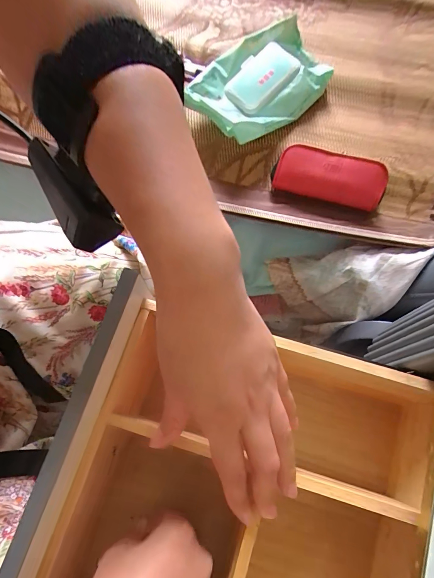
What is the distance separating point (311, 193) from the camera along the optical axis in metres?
0.444

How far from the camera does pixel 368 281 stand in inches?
15.54

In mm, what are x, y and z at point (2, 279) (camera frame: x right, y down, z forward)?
(-251, -3, 359)

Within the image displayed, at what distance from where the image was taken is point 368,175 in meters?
0.412

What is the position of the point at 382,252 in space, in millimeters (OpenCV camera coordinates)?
(213, -36, 404)

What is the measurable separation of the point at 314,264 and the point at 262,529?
34.0cm

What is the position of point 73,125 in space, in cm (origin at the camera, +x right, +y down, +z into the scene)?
(-7.0, -7.5, 16.8)

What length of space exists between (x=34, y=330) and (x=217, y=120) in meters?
0.364

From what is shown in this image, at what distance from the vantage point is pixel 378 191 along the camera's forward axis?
1.354 feet

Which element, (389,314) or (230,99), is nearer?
(389,314)

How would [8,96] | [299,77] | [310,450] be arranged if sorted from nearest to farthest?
[310,450] < [299,77] < [8,96]

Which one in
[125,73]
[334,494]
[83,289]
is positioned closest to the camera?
[125,73]

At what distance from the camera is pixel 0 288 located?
1.157ft

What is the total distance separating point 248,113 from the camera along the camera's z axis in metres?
0.478

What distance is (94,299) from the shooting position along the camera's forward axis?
37.2cm

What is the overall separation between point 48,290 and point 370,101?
1.698ft

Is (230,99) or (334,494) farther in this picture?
(230,99)

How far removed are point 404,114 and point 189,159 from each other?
0.457 metres

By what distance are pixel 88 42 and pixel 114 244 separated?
26.3 cm

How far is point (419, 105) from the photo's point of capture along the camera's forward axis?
485mm

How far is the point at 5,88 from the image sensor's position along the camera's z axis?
550 mm

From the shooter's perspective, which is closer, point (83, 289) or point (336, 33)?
point (83, 289)

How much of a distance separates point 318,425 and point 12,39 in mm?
339
